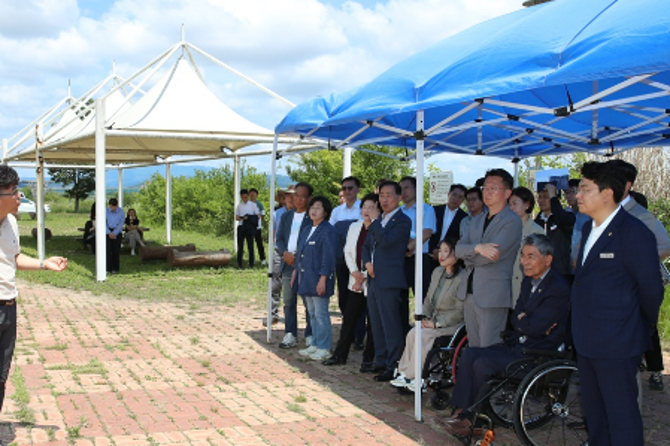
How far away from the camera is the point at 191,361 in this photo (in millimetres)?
7828

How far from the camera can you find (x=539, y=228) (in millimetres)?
7767

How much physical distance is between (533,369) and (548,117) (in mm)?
4272

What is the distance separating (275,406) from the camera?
6.30 metres

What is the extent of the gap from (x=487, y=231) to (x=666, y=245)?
1.98 meters

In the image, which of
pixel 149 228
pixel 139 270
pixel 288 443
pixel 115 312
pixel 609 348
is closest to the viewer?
pixel 609 348

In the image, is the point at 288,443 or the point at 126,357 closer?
the point at 288,443

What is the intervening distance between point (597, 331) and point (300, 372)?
12.3 feet

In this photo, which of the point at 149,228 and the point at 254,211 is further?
the point at 149,228

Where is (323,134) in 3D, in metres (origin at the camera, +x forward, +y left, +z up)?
(9.25, 0.16, 1.08)

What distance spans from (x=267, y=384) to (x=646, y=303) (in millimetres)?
3746

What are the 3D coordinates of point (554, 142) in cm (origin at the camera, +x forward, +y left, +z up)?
(961, -271, 100)

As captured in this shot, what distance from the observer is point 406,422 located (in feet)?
19.5

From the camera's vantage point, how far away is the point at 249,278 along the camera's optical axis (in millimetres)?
15303

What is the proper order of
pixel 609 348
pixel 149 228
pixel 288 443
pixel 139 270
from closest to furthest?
pixel 609 348
pixel 288 443
pixel 139 270
pixel 149 228

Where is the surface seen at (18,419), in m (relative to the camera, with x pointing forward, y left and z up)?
(5.66, 2.50, -1.56)

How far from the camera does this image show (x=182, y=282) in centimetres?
1436

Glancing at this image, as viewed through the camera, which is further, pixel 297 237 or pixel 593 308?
pixel 297 237

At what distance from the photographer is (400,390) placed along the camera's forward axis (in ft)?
21.8

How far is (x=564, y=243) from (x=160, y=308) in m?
6.34

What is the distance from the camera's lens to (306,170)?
2435 centimetres

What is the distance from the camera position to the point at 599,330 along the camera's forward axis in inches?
174

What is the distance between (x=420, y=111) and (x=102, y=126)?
9827mm
